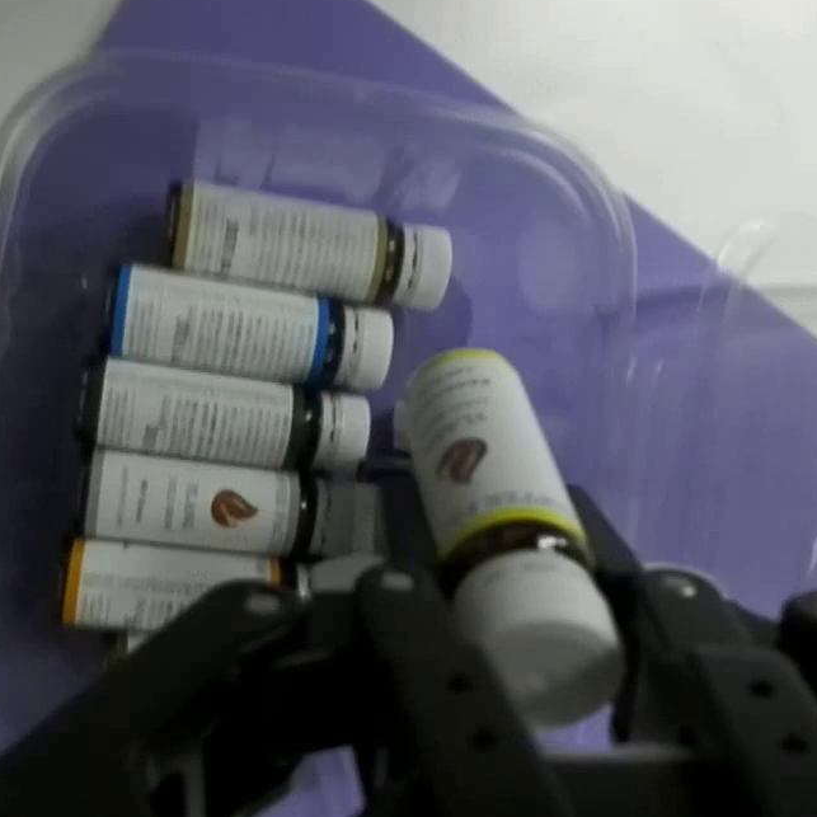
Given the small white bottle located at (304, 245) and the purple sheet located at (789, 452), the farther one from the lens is the purple sheet.
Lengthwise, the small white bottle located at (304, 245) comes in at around 76 millimeters.
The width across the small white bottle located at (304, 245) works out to 23 millimeters.
